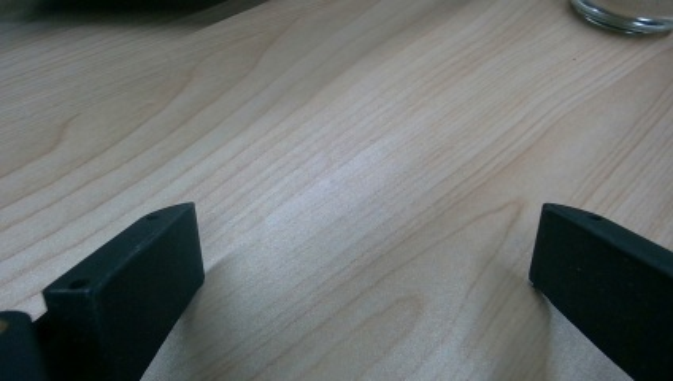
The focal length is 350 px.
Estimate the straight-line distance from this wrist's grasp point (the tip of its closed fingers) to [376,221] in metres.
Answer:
0.006

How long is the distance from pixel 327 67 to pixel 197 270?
0.366 feet

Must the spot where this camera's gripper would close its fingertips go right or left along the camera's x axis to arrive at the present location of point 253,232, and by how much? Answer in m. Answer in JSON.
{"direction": "left", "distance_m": 0.037}

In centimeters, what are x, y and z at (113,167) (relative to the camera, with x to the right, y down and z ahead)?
(-8.4, -0.9, 12.9)

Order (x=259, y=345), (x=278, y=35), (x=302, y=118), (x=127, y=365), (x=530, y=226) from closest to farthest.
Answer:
1. (x=127, y=365)
2. (x=259, y=345)
3. (x=530, y=226)
4. (x=302, y=118)
5. (x=278, y=35)

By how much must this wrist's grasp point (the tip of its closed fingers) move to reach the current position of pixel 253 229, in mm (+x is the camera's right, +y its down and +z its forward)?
(-38, 5, 2)

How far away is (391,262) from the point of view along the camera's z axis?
10.9 centimetres

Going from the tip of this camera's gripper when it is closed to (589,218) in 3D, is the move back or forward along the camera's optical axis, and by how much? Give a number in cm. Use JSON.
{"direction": "back", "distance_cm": 3.7}

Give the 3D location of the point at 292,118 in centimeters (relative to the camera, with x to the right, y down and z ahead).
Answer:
(-1.8, -3.1, 14.5)

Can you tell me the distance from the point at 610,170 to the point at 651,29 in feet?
0.35

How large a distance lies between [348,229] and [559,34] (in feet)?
0.55

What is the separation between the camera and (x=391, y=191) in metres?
0.12

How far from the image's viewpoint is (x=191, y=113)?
0.15m

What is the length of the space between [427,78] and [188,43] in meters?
0.12

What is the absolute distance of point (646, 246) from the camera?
0.07 meters

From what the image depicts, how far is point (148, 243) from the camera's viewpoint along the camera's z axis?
0.220 ft

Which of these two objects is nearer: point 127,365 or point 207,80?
point 127,365

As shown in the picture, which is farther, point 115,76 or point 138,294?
point 115,76

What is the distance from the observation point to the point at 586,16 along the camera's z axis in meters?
0.19

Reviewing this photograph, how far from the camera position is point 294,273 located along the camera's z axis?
0.11m

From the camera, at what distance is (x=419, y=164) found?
13.2 centimetres

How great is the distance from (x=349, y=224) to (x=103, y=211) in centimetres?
8.5

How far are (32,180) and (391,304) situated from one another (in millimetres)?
135

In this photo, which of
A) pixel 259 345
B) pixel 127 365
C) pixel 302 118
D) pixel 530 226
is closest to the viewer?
pixel 127 365

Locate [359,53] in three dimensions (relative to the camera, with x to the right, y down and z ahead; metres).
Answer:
(0.011, -0.069, 0.171)

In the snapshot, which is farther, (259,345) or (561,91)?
(561,91)

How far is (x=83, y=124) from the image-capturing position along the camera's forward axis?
0.14 m
